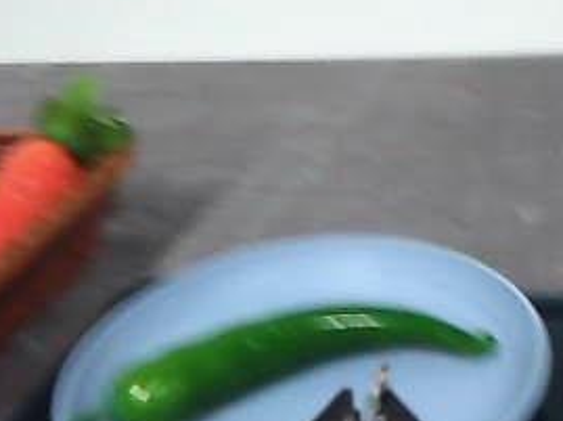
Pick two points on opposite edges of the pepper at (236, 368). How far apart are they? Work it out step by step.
Real size ≈ 14.4 cm
Endpoints: (105, 401), (440, 319)
Size in the image = sqrt((440 - 105)^2 + (401 - 319)^2) = 345 px
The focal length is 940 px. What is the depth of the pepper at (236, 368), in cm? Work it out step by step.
Depth = focal length * real size / size in the image = 940 * 14.4 / 345 = 39.2 cm
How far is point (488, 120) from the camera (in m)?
0.651
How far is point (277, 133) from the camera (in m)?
0.674
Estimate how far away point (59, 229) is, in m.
0.460
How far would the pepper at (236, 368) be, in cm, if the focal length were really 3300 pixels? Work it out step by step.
Depth = focal length * real size / size in the image = 3300 * 14.4 / 345 = 137.7 cm
